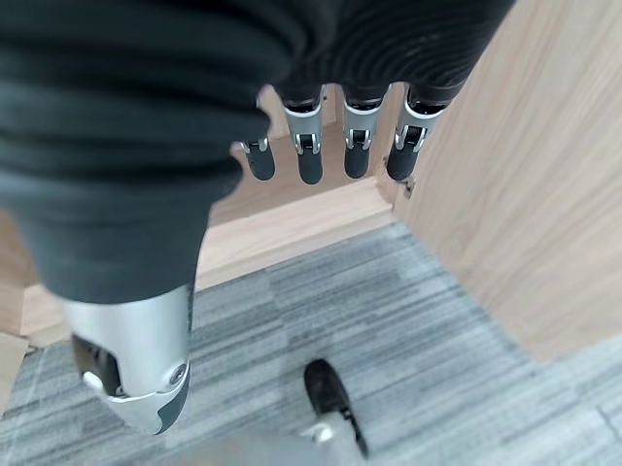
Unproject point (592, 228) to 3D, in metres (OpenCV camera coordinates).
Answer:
(0.376, -0.025, 0.378)

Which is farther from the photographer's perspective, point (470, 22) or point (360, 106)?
point (360, 106)

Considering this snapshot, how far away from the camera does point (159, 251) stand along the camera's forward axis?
65 mm

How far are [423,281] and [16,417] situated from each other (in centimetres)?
86.0

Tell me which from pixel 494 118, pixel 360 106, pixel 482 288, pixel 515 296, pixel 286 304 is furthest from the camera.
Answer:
pixel 286 304

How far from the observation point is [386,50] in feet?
0.239

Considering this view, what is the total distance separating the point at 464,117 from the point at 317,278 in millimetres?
428

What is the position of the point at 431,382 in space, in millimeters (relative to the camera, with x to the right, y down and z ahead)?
(263, 261, 590)

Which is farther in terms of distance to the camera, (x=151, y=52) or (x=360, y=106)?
(x=360, y=106)

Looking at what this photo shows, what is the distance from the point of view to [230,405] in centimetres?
60.0

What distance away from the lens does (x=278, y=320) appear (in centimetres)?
67.8

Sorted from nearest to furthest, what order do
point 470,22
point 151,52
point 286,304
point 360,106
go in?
1. point 151,52
2. point 470,22
3. point 360,106
4. point 286,304

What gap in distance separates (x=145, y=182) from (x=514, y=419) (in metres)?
0.724

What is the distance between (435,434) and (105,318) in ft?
2.114

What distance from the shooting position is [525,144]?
0.405 m

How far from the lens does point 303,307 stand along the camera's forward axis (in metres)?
0.690

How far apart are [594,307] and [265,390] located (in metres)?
0.553

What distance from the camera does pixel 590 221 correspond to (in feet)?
1.237

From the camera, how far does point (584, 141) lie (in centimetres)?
34.5

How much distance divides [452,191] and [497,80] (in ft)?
0.641

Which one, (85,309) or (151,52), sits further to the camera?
(85,309)

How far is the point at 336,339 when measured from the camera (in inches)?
25.47

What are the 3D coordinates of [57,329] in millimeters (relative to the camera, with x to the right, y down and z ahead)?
(-518, 178, 664)
